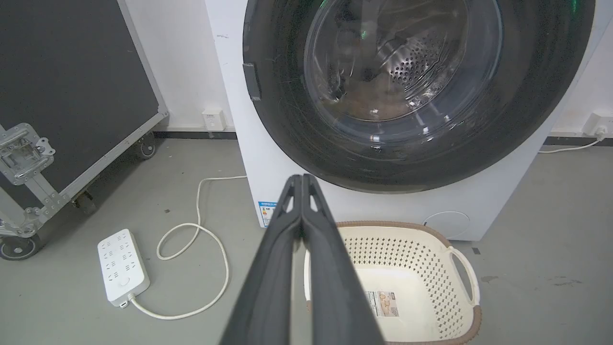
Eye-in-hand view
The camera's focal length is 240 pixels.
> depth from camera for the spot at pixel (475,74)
about 0.384 m
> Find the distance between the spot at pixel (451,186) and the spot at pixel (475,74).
about 0.242 m
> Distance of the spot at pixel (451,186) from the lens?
about 0.515 m
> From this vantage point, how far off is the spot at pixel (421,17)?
about 0.358 m
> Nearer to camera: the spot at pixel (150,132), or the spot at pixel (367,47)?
the spot at pixel (367,47)
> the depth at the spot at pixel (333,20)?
about 0.375 m
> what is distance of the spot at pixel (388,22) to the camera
about 0.370 m
